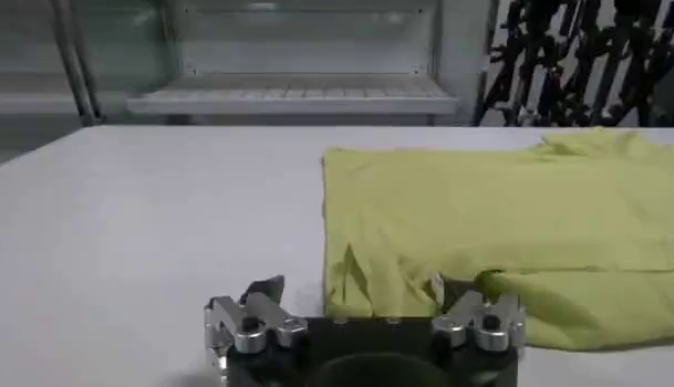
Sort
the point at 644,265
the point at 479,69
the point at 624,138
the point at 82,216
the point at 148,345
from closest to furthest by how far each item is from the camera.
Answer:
the point at 148,345 → the point at 644,265 → the point at 82,216 → the point at 624,138 → the point at 479,69

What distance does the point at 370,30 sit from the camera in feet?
4.098

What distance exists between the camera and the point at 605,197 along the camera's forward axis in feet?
1.138

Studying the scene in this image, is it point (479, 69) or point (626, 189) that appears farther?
point (479, 69)

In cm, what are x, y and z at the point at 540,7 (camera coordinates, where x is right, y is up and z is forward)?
(56.7, 51.9, 100.9)

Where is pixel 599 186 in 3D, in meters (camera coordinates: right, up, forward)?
(0.265, 0.007, 0.365)

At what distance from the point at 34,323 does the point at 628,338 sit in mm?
333

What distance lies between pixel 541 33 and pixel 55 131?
148.0 cm

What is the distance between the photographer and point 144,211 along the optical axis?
0.325 m

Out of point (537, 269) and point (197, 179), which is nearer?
point (537, 269)

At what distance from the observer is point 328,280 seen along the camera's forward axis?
0.794ft

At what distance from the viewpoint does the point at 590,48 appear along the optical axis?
102.3cm

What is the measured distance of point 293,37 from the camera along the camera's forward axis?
1258 millimetres

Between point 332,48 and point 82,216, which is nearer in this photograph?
point 82,216

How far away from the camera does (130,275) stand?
0.809ft

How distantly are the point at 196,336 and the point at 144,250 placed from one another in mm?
106

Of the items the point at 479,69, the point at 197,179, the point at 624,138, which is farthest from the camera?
the point at 479,69

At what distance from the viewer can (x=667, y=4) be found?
120.4 centimetres

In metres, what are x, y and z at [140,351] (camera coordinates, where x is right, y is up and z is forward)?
(-0.105, -0.084, 0.193)

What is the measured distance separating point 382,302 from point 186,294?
0.406 feet

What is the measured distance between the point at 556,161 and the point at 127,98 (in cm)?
102.9

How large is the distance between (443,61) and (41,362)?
1.154m

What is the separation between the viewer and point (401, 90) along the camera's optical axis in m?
1.080
